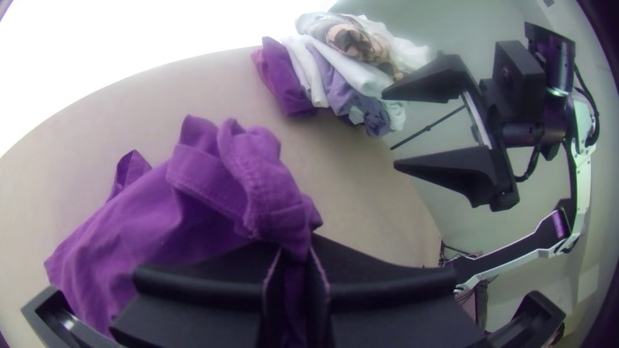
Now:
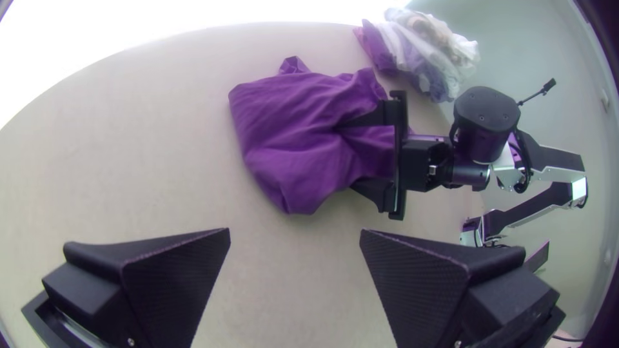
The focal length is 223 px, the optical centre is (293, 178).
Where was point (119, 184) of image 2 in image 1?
out of view
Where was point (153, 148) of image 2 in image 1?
out of view
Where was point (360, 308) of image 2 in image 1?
out of view
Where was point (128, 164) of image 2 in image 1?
out of view
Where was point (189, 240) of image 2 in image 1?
on the gripper
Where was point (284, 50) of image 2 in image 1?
[127, 135]
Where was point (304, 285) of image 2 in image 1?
out of view
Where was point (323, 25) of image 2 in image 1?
[202, 60]
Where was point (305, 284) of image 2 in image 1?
out of view
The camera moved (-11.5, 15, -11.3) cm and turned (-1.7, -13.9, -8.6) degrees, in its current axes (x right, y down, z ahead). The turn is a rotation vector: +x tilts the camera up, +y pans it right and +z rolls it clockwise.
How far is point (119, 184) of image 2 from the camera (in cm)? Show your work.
In image 1: out of view, so can't triangulate
Depth by eye ≈ 19.1 cm
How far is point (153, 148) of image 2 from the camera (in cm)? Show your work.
In image 1: out of view, so can't triangulate
Depth by eye ≈ 22.0 cm
